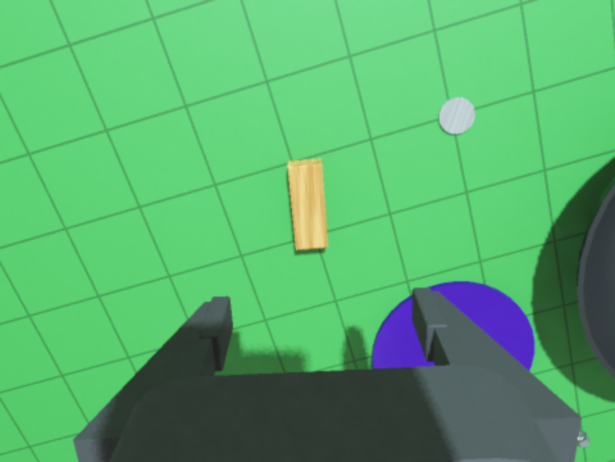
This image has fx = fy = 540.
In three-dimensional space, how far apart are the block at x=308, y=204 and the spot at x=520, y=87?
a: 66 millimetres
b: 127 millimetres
b
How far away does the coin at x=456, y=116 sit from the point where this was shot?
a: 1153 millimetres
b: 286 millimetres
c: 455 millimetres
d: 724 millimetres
b
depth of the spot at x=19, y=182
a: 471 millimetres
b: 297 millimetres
b
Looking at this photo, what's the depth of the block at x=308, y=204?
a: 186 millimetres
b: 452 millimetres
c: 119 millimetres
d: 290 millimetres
d
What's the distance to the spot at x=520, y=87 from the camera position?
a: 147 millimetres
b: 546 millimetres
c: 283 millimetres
c
